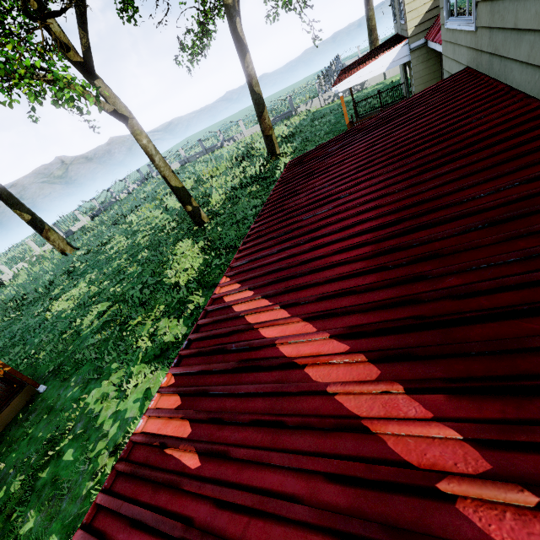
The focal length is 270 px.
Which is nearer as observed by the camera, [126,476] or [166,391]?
[126,476]

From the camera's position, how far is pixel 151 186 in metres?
34.5

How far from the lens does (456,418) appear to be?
107cm

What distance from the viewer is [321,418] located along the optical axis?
4.39 feet

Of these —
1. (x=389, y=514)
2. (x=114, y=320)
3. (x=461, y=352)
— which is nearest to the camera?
(x=389, y=514)

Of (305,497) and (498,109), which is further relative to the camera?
(498,109)

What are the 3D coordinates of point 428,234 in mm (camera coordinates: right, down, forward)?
(1119, -248, 1910)

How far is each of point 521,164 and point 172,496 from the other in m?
3.07

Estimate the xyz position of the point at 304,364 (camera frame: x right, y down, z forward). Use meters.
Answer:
(0.21, 0.57, 1.65)

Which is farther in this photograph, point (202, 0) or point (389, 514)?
point (202, 0)

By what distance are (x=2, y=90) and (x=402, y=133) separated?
10.2 m

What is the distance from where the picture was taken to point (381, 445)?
1.13 metres

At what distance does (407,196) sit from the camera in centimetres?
239

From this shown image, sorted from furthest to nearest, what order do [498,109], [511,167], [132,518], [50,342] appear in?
[50,342] > [498,109] > [511,167] > [132,518]

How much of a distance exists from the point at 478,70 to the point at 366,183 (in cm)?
254

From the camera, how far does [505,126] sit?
2387 mm

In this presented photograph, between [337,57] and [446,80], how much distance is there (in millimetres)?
54019

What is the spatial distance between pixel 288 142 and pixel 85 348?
19.0 meters

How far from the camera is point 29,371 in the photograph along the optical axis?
34.3 feet

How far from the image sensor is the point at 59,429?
725cm

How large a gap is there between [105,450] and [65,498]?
37.8 inches

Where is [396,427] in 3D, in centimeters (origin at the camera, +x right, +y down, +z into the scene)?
(53, 66, 114)

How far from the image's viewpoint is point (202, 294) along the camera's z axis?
9.49m
